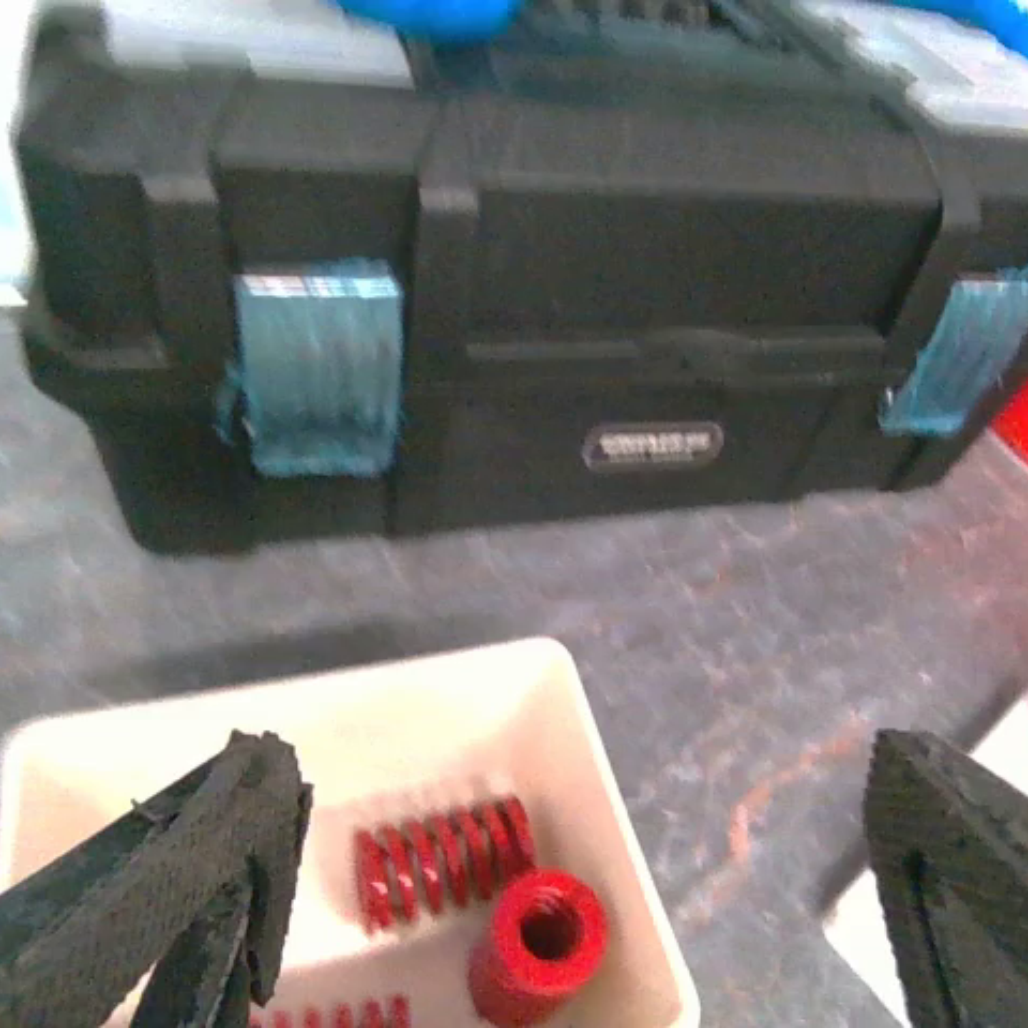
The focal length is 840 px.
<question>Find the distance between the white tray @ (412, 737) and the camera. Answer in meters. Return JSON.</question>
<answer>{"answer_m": 0.256}</answer>
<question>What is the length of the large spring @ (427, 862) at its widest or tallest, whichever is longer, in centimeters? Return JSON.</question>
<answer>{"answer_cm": 5.1}</answer>
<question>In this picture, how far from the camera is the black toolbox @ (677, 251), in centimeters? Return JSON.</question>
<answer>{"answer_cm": 27.4}</answer>
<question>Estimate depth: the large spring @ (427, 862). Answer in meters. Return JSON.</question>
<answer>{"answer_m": 0.240}</answer>
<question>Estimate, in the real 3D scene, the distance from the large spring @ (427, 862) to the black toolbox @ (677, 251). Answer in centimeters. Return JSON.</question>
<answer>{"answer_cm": 20.5}</answer>
